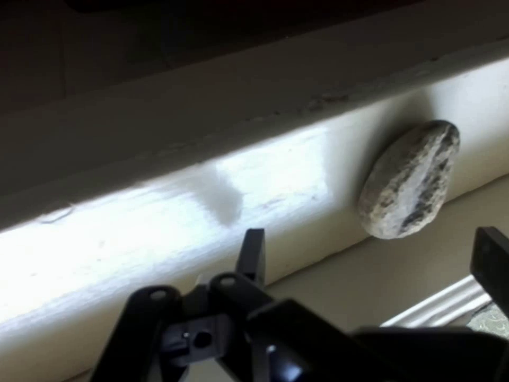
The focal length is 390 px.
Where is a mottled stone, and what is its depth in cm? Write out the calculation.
Pixel: (403, 194)
Edges: (380, 237), (441, 120)
Span in the image = √((441 - 380)² + (237 - 120)²) = 132 px
True span ≈ 5.6 cm
Distance = focal length × true span / span in the image = 390 × 5.6 / 132 = 16.5 cm
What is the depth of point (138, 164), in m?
0.135
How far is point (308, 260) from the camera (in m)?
0.199
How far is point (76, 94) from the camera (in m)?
0.290
